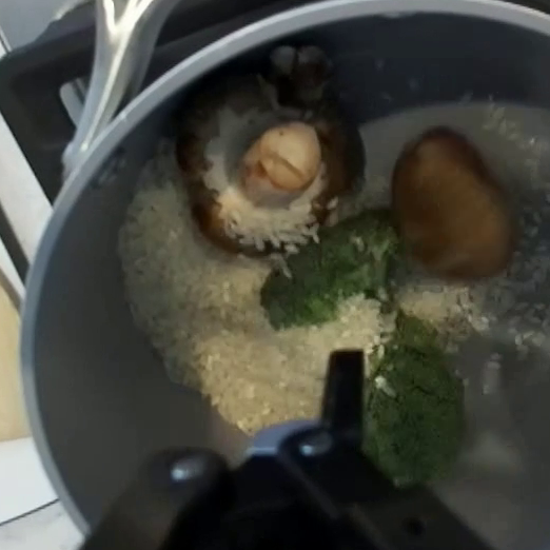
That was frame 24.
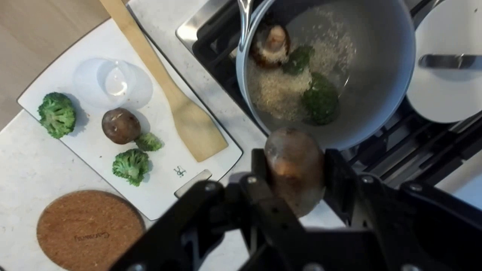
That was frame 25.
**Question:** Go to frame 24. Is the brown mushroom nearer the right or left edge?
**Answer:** right

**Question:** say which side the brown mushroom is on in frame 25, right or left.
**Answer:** left

